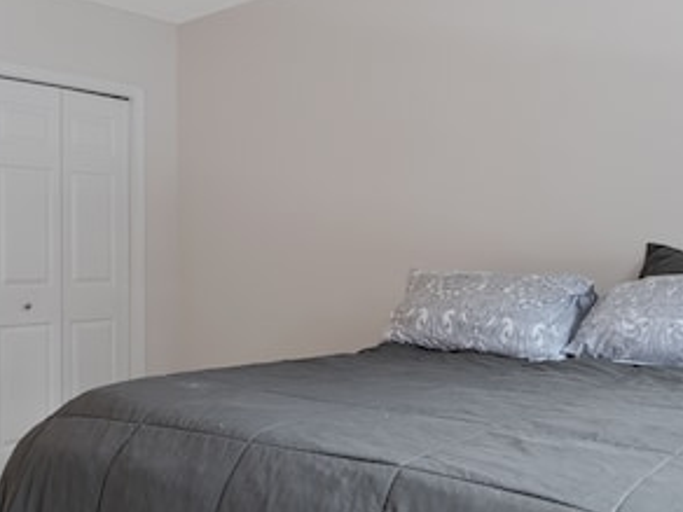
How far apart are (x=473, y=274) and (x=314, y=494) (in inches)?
66.8

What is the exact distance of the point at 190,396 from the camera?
1763 millimetres

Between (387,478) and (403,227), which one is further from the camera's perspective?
(403,227)

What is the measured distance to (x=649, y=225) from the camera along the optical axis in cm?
290

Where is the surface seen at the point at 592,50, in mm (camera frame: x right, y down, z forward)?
(877, -730, 3019)

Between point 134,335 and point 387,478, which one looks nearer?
point 387,478

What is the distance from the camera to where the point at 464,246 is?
10.9 feet

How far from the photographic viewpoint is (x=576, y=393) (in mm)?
1952

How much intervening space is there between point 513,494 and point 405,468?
0.58ft

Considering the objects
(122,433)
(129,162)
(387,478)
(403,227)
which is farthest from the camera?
(129,162)

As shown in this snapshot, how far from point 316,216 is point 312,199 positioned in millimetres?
82

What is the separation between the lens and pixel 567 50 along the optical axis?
3.08 metres

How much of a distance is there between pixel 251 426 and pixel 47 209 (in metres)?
2.68

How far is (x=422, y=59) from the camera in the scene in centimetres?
345

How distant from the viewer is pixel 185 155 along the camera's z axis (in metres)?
4.40

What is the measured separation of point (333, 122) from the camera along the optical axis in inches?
148

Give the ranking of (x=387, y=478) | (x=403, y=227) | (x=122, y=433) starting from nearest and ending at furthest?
(x=387, y=478) → (x=122, y=433) → (x=403, y=227)

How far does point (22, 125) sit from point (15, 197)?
0.35 meters

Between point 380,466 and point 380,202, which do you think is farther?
point 380,202

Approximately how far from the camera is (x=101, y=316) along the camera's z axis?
4.11 metres

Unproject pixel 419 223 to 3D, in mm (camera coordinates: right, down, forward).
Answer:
(315, -137, 3465)

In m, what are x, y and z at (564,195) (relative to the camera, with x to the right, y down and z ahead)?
(0.80, -0.22, 3.09)

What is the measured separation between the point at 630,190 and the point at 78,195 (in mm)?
2526
